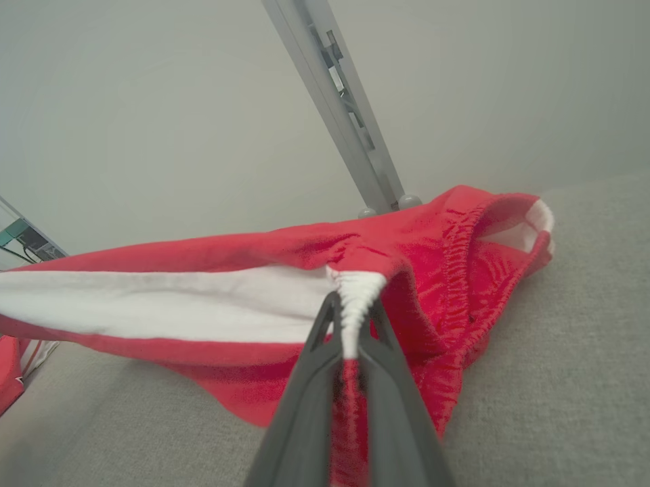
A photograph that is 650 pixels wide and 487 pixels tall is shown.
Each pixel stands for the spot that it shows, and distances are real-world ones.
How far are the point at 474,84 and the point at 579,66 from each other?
11.7 centimetres

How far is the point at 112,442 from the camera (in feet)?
0.803

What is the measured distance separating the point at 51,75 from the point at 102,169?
20.1 centimetres

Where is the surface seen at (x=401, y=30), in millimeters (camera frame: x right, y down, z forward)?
(97, -269, 432)

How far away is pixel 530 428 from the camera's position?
4.80 inches

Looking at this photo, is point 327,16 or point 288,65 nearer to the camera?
point 327,16

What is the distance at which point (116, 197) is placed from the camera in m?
0.859

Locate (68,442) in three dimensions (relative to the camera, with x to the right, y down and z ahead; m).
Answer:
(-0.216, 0.168, 0.274)

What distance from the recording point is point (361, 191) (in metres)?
0.586

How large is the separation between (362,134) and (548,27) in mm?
262

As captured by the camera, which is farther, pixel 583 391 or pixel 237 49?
pixel 237 49

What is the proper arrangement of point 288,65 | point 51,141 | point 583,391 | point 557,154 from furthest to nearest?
point 51,141
point 288,65
point 557,154
point 583,391

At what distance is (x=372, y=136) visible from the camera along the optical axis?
1.734 ft

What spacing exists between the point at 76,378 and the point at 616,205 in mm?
522

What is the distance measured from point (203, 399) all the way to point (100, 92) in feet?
2.233

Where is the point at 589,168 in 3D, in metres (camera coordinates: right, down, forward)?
(0.357, -0.102, 0.431)

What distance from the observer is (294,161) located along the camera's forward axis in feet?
1.971

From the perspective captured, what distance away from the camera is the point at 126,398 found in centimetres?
28.5

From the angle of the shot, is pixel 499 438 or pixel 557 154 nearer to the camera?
pixel 499 438

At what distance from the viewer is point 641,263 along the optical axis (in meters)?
0.159

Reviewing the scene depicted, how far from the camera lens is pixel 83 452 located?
25.3cm

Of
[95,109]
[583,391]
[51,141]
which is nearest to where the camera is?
[583,391]

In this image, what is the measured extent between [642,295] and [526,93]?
358 mm
